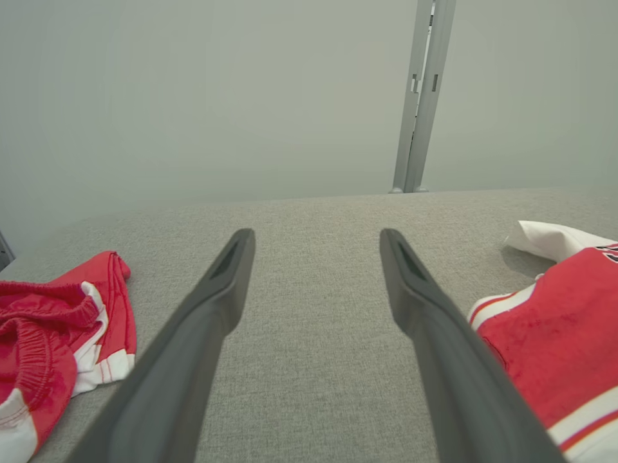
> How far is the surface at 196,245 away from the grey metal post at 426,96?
Around 23.0 inches.
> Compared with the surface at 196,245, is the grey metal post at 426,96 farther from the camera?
Yes.
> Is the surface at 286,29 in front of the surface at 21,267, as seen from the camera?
No.
